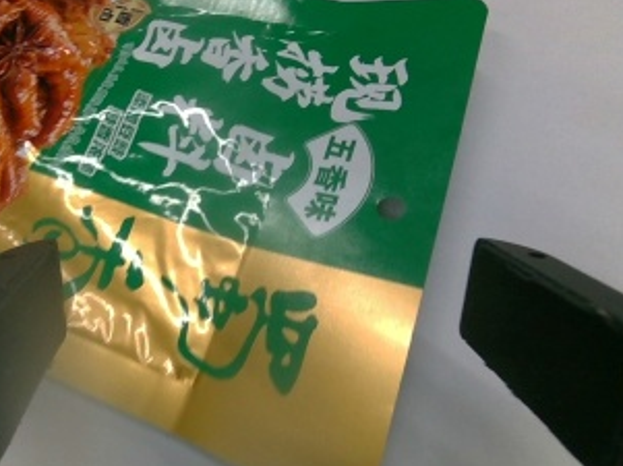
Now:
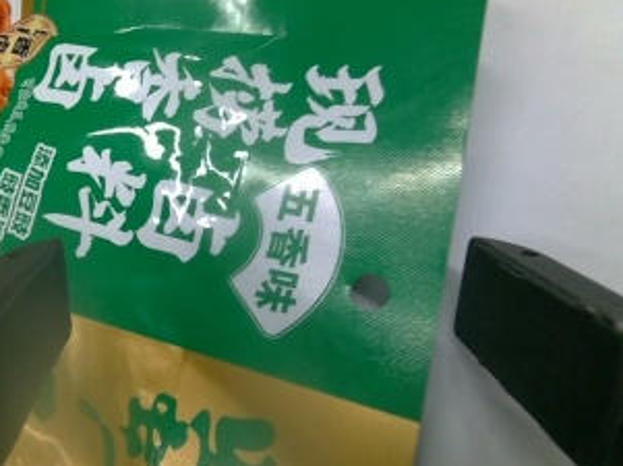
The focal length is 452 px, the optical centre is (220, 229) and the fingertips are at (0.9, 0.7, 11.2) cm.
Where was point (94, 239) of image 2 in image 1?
[178, 163]
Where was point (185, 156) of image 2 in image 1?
[254, 110]
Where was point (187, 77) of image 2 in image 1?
[258, 54]
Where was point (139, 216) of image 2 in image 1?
[216, 150]
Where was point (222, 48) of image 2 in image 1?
[286, 36]
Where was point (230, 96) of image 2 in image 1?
[291, 71]
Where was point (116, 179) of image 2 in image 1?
[200, 121]
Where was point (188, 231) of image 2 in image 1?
[253, 163]
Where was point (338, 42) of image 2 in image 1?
[375, 40]
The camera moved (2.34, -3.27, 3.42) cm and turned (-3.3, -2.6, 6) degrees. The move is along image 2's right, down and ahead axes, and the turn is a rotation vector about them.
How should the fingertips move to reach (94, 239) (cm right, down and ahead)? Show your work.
Match in image 1: (178, 163)
Lens distortion: small
Without the rotation = (178, 163) rotated by (3.3, 2.6, -6) degrees = (190, 140)
Parallax in y = 140 - 239 = -99 px
Pixels from centre = 140 - 229 = -89 px
Depth = (focal length * move down - pixels from centre * move ahead) / parallax = (452 * (-3.27) - (-89) * 3.42) / (-99) = (-1478.04 - (-304.38)) / (-99) = -1173.66 / (-99) = 11.9 cm
Right of the camera = (x - centre x) * depth / focal length = (94 - 220) * 11.9 / 452 = -3.3 cm
Down from the camera = (y - centre y) * depth / focal length = (239 - 229) * 11.9 / 452 = 0.3 cm
From the fingertips = (right, down, depth) - fingertips = (-3.3, 0.3, 11.9) - (0.9, 0.7, 11.2) = (-4.2, -0.4, 0.7) cm
Between the fingers? maybe
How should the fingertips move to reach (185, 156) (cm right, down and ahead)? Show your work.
Match in image 1: (254, 110)
Lens distortion: small
Without the rotation = (254, 110) rotated by (3.3, 2.6, -6) degrees = (261, 77)
Parallax in y = 77 - 156 = -79 px
Pixels from centre = 77 - 229 = -152 px
Depth = (focal length * move down - pixels from centre * move ahead) / parallax = (452 * (-3.27) - (-152) * 3.42) / (-79) = (-1478.04 - (-519.84)) / (-79) = -958.2 / (-79) = 12.1 cm
Right of the camera = (x - centre x) * depth / focal length = (185 - 220) * 12.1 / 452 = -0.9 cm
Down from the camera = (y - centre y) * depth / focal length = (156 - 229) * 12.1 / 452 = -2.0 cm
From the fingertips = (right, down, depth) - fingertips = (-0.9, -2.0, 12.1) - (0.9, 0.7, 11.2) = (-1.8, -2.7, 0.9) cm
Between the fingers? no
